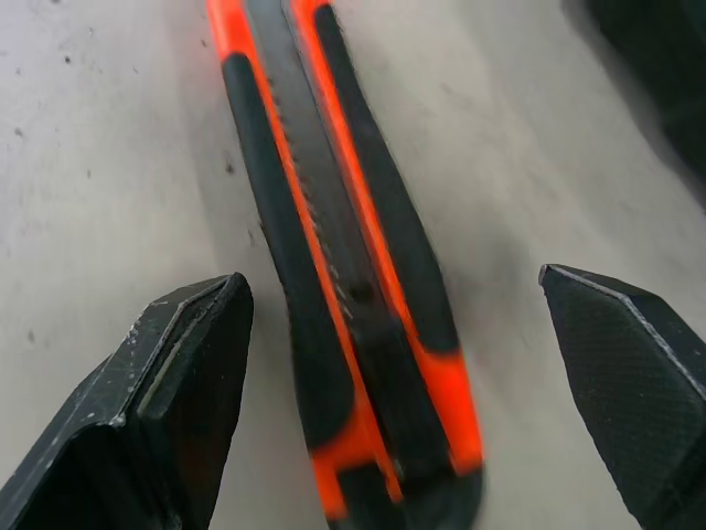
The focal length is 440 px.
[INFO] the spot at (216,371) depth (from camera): 7.4 cm
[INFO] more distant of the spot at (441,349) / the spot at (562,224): The spot at (562,224)
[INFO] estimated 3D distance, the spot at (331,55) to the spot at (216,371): 8.2 cm
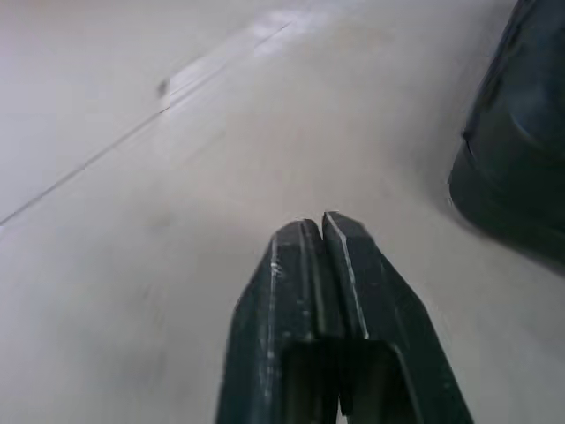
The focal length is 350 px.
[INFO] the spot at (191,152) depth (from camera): 16.3 cm
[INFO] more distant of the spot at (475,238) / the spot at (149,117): The spot at (149,117)
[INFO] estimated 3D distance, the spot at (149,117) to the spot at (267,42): 8.9 cm
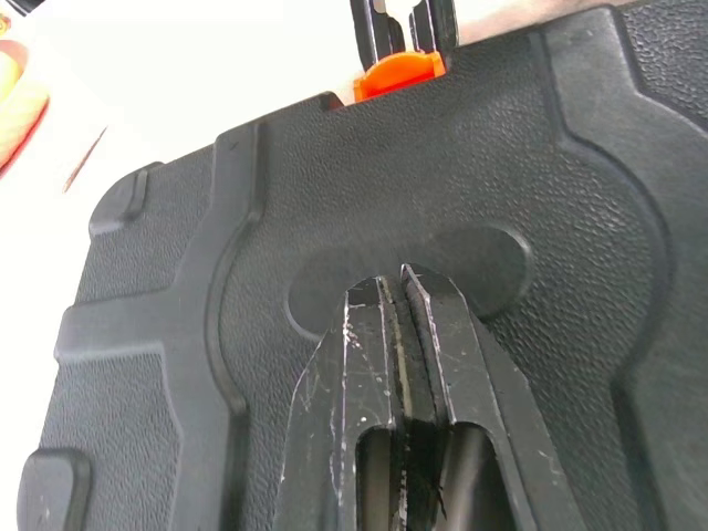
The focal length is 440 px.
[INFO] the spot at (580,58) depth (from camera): 11.7 cm
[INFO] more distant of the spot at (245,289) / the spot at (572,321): The spot at (245,289)
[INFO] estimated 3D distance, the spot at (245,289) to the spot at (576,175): 9.6 cm
